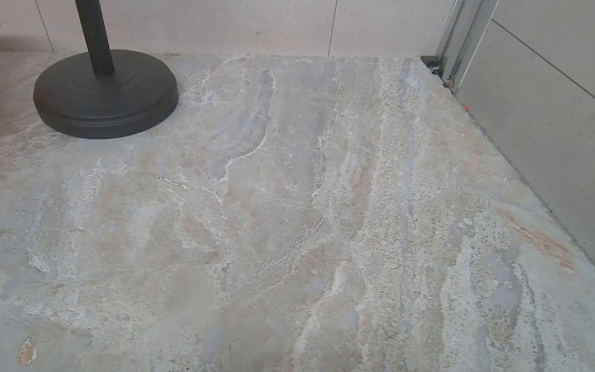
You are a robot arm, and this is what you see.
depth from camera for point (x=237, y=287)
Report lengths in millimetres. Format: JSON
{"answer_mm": 194}
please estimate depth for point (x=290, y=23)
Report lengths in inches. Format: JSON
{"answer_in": 16.2}
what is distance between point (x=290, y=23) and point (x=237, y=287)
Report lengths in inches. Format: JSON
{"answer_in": 12.3}
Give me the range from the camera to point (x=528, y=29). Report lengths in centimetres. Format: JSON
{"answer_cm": 37.3}
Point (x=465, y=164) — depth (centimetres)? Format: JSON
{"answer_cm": 30.2}
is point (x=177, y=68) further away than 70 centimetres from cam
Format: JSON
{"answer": false}
